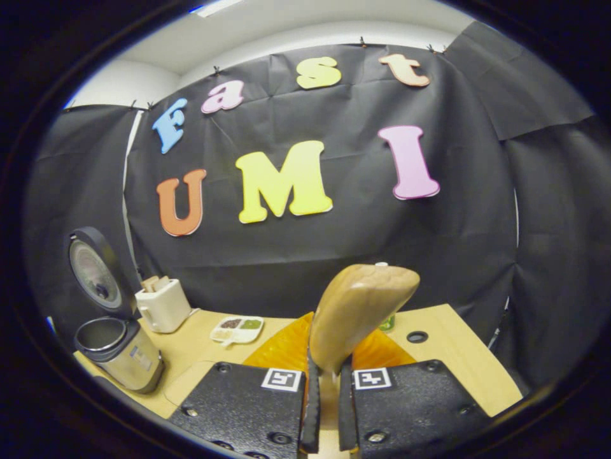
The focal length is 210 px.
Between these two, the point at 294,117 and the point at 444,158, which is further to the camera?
the point at 294,117

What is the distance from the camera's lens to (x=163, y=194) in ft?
2.55

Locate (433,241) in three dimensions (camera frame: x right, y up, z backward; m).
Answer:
(0.437, -0.044, -0.608)

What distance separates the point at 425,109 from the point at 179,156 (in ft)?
3.48

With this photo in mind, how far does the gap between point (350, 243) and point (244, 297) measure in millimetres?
469

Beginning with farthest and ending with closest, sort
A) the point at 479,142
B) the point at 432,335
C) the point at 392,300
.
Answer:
the point at 479,142
the point at 432,335
the point at 392,300

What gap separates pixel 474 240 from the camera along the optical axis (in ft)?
1.85

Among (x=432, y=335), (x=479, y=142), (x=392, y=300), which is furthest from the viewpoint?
(x=479, y=142)

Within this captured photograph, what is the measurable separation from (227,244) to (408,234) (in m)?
0.65

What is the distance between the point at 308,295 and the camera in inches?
27.65

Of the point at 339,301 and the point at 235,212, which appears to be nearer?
the point at 339,301

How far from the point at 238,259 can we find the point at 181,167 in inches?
21.28

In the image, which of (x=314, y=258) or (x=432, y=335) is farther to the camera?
(x=314, y=258)

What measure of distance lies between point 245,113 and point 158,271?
2.982ft

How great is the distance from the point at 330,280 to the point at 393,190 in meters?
0.40

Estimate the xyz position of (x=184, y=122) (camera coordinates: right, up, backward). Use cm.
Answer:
(-61.4, 59.6, -75.0)

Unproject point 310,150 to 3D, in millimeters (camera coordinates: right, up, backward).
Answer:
(12, 315, -679)

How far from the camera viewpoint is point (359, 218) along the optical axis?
2.122ft

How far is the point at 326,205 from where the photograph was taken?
0.67 metres

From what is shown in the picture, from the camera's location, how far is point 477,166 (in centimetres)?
52.6

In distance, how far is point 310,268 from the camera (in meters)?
0.69

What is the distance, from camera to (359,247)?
65.3 centimetres

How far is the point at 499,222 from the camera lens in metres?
0.52
